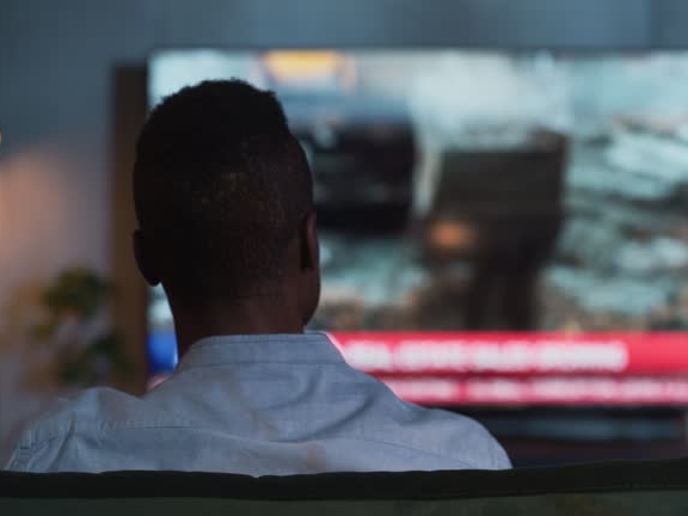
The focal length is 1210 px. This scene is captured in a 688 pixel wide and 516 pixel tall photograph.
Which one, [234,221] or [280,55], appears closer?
[234,221]

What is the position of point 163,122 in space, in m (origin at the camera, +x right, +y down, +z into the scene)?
(-0.17, -0.13, 1.15)

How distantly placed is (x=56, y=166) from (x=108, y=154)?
19 centimetres

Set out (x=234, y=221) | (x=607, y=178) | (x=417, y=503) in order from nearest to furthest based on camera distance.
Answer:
(x=417, y=503)
(x=234, y=221)
(x=607, y=178)

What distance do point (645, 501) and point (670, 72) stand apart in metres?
3.47

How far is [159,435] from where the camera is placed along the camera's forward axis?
991 millimetres

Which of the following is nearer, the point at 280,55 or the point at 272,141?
the point at 272,141

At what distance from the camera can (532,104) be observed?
12.9 feet

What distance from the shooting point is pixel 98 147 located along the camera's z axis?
429 cm

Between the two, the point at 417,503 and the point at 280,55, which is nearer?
the point at 417,503

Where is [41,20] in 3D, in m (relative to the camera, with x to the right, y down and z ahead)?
(-1.07, -0.84, 4.32)

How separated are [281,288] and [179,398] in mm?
173

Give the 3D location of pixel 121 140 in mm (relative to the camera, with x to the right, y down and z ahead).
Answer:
(-780, -412, 4258)

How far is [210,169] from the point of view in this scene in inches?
44.8

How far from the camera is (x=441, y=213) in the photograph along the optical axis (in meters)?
3.97

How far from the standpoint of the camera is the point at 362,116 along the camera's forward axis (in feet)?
13.0

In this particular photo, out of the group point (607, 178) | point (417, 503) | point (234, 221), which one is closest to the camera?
point (417, 503)

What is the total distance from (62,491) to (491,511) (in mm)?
244

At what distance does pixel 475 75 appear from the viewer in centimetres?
395

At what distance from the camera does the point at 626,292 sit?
12.9 feet

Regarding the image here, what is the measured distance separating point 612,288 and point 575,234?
21cm

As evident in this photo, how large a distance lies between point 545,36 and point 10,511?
3.81m

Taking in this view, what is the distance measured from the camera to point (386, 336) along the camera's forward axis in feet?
13.1
